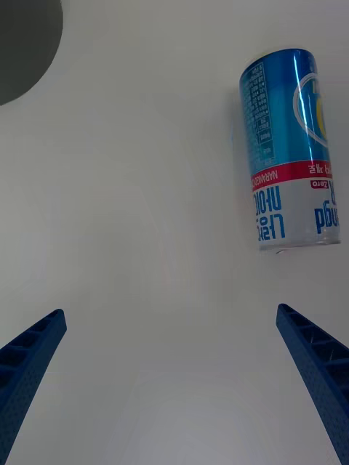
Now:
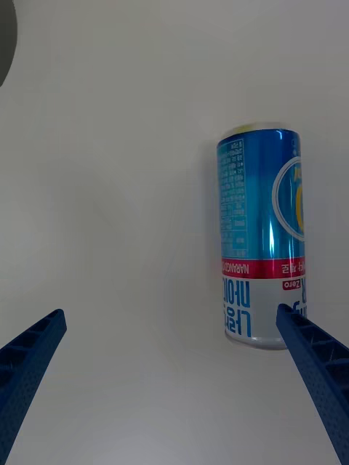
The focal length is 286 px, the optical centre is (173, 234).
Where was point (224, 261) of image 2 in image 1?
[253, 177]
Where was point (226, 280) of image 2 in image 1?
[257, 193]
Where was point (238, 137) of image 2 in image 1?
[258, 62]
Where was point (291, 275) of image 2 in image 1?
[319, 175]
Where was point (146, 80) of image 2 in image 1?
[172, 44]
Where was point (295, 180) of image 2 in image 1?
[314, 93]
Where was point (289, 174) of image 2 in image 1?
[307, 86]
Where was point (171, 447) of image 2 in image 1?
[214, 371]
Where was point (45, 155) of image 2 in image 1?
[87, 117]
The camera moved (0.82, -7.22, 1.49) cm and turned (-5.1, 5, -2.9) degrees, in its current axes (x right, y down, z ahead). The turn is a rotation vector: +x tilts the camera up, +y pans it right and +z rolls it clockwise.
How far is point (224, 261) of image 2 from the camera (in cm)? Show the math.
Match in image 1: (253, 177)
Lens distortion: small
With the camera's turn undone = (253, 177) rotated by (5.1, -5, 2.9) degrees = (231, 155)
Disparity in y = 155 − 261 = -106 px
Pixels from centre = 155 − 234 = -79 px
Depth = (focal length × move down − pixels from centre × move ahead) / disparity = (286 × (-7.22) − (-79) × 1.49) / (-106) = (-2064.92 − (-117.71)) / (-106) = -1947.21 / (-106) = 18.4 cm
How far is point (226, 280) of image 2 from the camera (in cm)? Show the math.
Match in image 1: (257, 193)
Lens distortion: small
With the camera's turn undone = (257, 193) rotated by (5.1, -5, 2.9) degrees = (234, 171)
Disparity in y = 171 − 280 = -109 px
Pixels from centre = 171 − 234 = -63 px
Depth = (focal length × move down − pixels from centre × move ahead) / disparity = (286 × (-7.22) − (-63) × 1.49) / (-109) = (-2064.92 − (-93.87)) / (-109) = -1971.05 / (-109) = 18.1 cm
